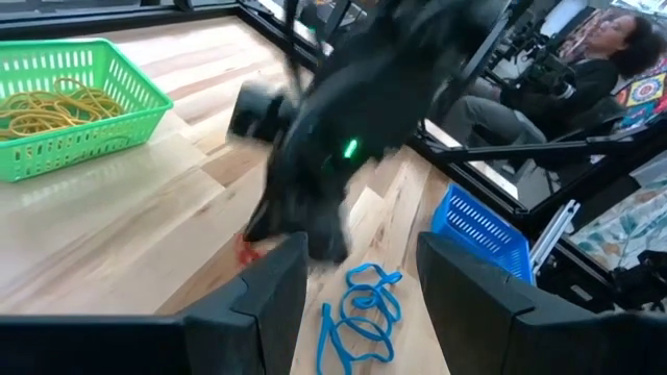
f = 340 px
In the eye-in-hand camera, the up/down gap between the gripper's aim and the green basket at (87, 60) is 6.3cm up.
The gripper's remaining advance to be level with the green basket at (87, 60) is 27.8cm.
The side-to-side move that centers the gripper on the green basket at (87, 60) is 27.2cm to the left.
